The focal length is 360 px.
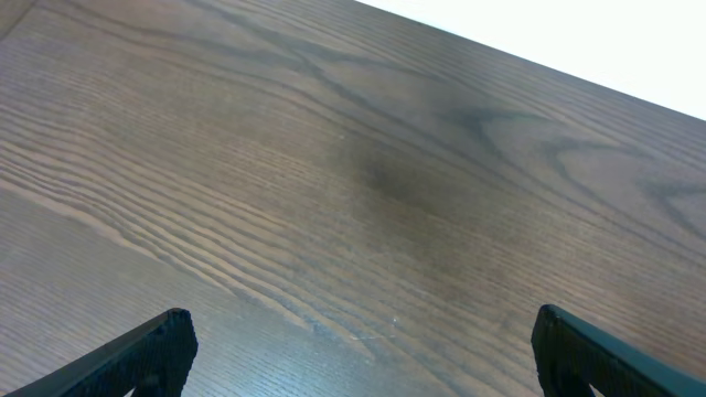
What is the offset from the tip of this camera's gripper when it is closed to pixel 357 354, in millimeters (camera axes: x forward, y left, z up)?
(210, -3, -99)

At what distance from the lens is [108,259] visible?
1.068 ft

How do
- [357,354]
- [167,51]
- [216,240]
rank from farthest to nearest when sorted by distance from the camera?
[167,51] > [216,240] > [357,354]

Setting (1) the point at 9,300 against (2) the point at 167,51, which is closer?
(1) the point at 9,300

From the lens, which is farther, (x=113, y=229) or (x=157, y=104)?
(x=157, y=104)

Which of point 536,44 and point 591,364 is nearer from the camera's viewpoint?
point 591,364

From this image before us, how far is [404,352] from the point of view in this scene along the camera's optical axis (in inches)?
12.03

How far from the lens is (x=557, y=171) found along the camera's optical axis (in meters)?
0.354

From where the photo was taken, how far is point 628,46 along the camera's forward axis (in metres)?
0.357

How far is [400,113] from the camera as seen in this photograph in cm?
37.1

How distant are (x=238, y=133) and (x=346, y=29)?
6.67 inches

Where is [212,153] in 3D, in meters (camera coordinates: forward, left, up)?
(0.356, 0.143, 0.045)

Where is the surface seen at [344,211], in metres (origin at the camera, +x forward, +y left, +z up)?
(0.341, 0.010, -0.011)

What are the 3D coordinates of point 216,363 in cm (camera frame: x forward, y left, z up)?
(30.2, 11.8, -13.9)

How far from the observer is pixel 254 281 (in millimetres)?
321

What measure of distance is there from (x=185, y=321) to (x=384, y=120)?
30.6 cm

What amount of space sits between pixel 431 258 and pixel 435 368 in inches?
3.67

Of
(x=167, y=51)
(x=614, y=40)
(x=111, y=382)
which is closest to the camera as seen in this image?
(x=111, y=382)

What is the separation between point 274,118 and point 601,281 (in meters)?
0.350

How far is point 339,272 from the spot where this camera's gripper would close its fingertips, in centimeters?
23.2

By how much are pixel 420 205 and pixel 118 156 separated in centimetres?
30.3

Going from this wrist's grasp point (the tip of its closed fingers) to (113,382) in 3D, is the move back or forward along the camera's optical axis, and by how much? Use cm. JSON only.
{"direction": "back", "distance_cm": 2.8}

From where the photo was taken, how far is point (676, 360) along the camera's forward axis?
30.6 centimetres

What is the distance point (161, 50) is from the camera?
1.281 ft

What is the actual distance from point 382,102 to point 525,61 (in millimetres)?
167

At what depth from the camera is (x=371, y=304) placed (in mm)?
317

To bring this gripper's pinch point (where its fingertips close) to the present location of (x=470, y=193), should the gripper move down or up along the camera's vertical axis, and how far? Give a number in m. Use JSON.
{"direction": "up", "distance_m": 0.039}
